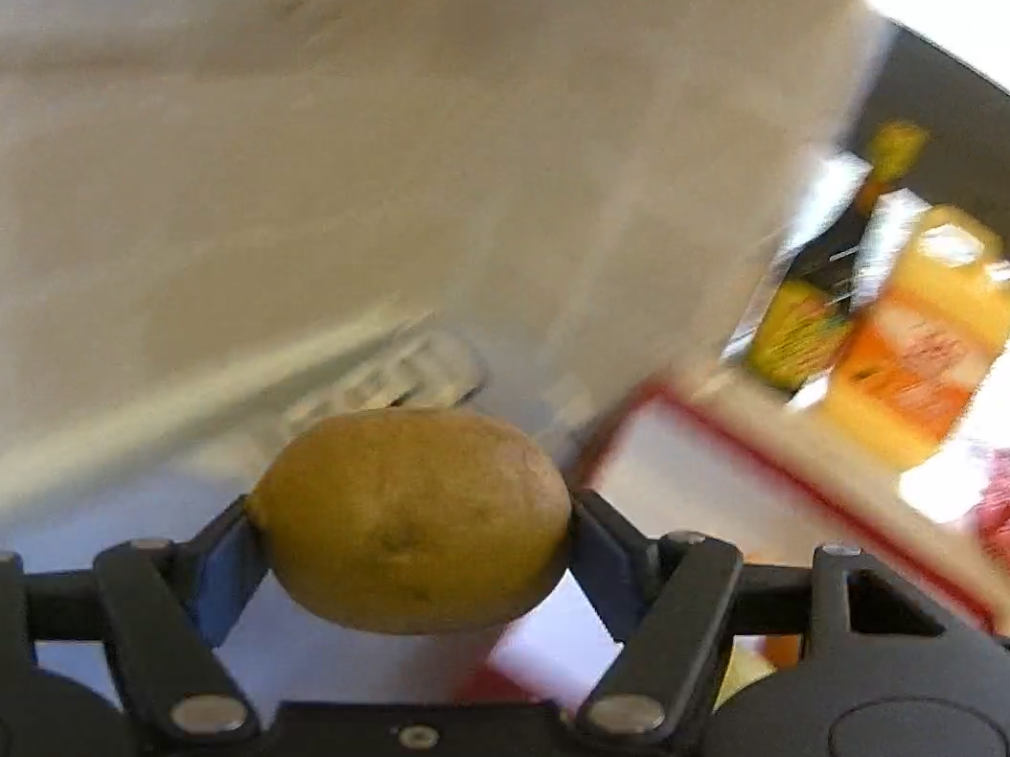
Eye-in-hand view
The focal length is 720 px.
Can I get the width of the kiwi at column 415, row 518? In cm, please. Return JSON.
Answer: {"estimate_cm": 5.8}
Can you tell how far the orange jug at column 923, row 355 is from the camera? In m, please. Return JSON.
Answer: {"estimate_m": 0.502}
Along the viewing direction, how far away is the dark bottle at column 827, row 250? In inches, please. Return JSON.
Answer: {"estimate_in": 21.4}
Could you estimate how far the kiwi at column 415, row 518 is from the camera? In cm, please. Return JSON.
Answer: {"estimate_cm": 12.0}
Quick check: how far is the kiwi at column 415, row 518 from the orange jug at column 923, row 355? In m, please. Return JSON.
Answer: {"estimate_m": 0.578}
